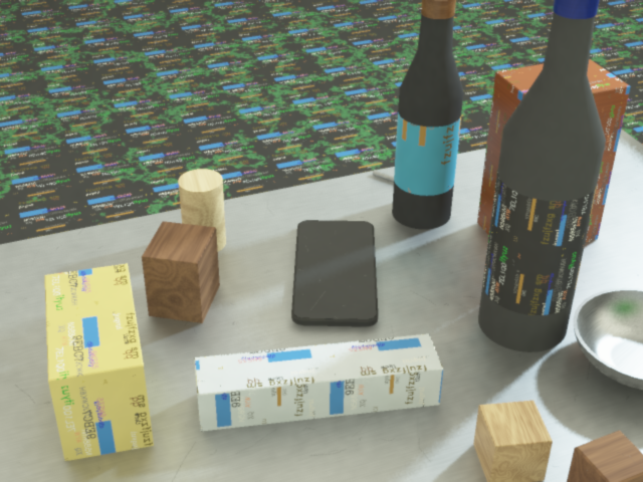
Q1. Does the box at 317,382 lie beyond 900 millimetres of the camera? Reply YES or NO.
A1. NO.

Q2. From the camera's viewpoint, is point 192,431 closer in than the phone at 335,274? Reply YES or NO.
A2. YES.

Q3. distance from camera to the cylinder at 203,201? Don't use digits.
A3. Eight hundred eighty-one millimetres.

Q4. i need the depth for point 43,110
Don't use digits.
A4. Two thousand six hundred twenty-nine millimetres.

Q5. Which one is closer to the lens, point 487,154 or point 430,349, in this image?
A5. Point 430,349.

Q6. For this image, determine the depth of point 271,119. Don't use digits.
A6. Two thousand five hundred ninety-four millimetres.

